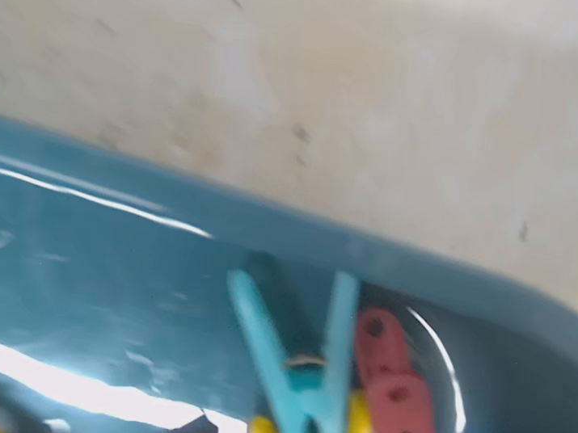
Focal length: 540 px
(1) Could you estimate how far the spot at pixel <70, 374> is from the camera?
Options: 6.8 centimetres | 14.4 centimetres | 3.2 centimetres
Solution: 14.4 centimetres
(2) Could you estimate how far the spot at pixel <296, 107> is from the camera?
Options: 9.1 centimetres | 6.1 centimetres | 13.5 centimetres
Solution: 13.5 centimetres
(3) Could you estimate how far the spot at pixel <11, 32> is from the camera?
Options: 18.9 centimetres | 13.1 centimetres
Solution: 13.1 centimetres
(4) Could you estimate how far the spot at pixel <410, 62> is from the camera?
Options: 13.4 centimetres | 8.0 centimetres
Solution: 13.4 centimetres
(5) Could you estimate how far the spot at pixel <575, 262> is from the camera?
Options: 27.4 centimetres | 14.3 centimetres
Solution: 14.3 centimetres
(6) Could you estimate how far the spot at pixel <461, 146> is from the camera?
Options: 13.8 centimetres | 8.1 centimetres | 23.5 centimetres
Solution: 13.8 centimetres
